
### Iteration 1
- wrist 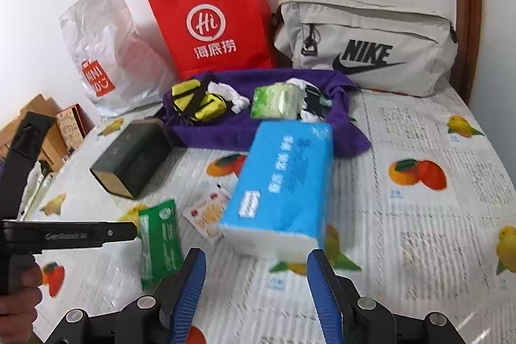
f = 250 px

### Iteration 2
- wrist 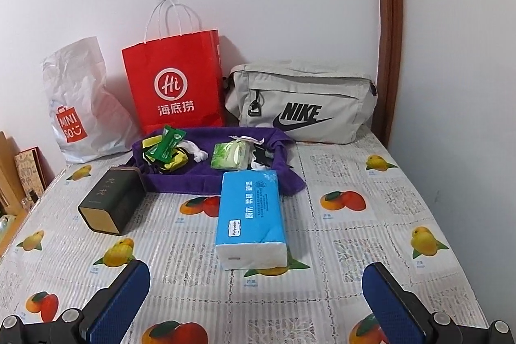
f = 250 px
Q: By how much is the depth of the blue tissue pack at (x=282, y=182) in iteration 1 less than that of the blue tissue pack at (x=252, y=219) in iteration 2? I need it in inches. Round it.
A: 4 in
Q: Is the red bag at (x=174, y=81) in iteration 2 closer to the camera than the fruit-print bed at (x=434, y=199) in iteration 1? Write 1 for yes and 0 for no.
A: 0
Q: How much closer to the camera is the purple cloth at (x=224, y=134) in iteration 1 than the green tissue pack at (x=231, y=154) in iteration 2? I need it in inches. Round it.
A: 5 in
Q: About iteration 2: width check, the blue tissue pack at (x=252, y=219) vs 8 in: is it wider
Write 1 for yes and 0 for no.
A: 0
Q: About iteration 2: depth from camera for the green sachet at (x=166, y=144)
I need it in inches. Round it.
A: around 20 in
